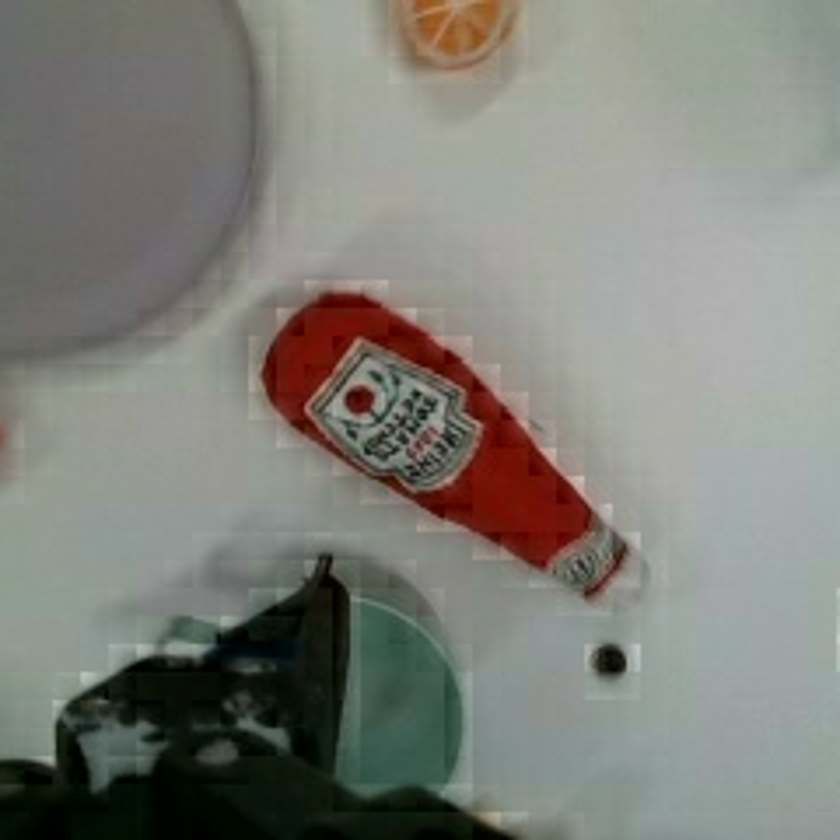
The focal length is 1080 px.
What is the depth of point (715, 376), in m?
0.523
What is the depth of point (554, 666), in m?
0.506
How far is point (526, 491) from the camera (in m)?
0.487
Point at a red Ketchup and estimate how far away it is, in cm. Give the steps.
Position in the image: (376, 393)
Endpoints: (417, 501), (489, 394)
Size in the image = √((489 − 417)² + (501 − 394)²) = 129 px
Physical size ≈ 5.9 cm
Depth = focal length × physical size ÷ size in the image = 1080 × 5.9 ÷ 129 = 49.4 cm
